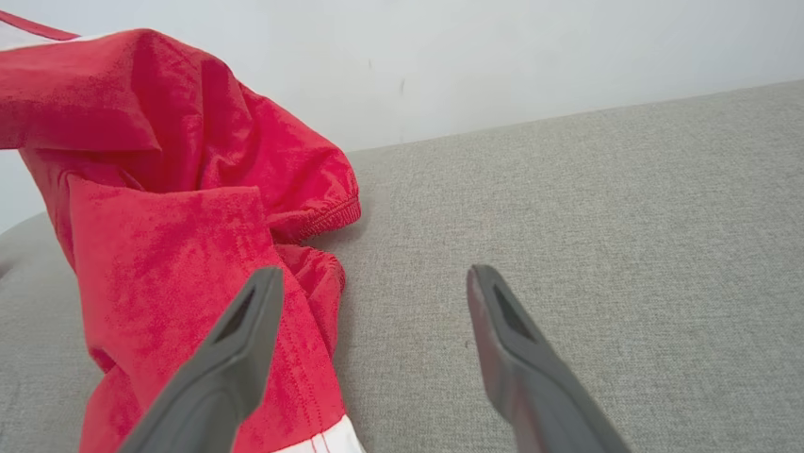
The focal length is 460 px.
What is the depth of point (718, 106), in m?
0.355
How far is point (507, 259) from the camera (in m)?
0.256
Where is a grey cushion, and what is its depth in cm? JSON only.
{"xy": [735, 237], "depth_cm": 23.1}
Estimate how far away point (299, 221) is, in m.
0.289
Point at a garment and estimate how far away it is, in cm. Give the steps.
Location: (145, 163)
Edges: (60, 243), (338, 151)
Apparent size = √((338 - 60)² + (243 - 151)²) = 293 px
Actual size ≈ 16.1 cm
Distance = focal length × actual size / apparent size = 460 × 16.1 / 293 = 25.3 cm
